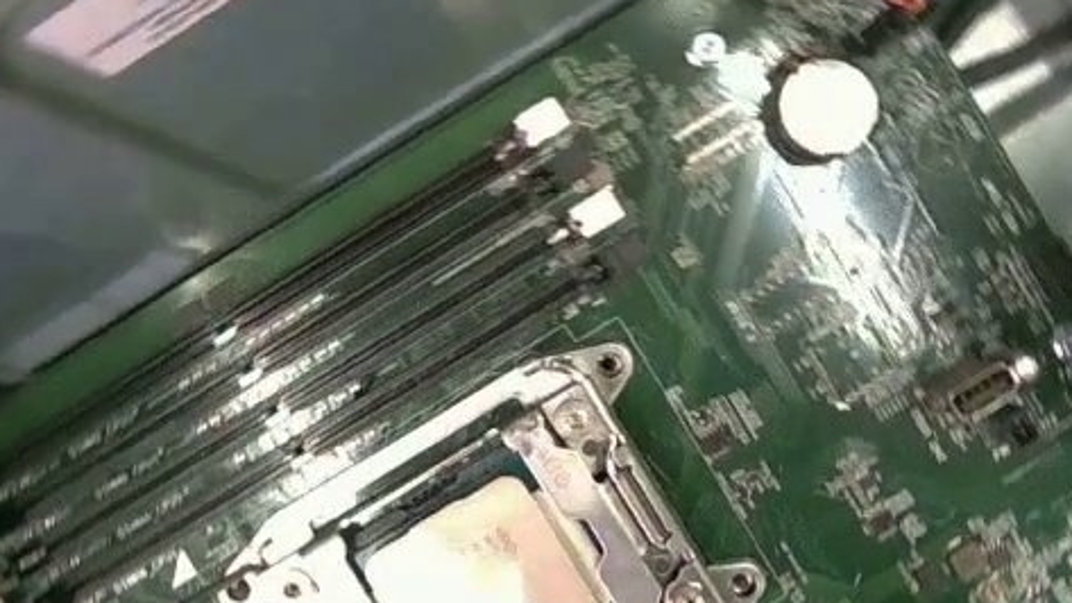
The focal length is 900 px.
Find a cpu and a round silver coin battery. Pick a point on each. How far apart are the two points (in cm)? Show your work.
Cpu: pixel (456, 574), depth ≈ 18.8 cm
Round silver coin battery: pixel (828, 103), depth ≈ 18.6 cm
Offset in the image plane ≈ 12.5 cm
Depth offset = 18.8 − 18.6 = 0.2 cm
Distance = √(offset in the image plane² + depth offset²) = √(12.5² + 0.2²) = 12.5 cm
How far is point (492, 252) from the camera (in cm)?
19.0
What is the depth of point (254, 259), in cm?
19.2
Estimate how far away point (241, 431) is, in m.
0.194
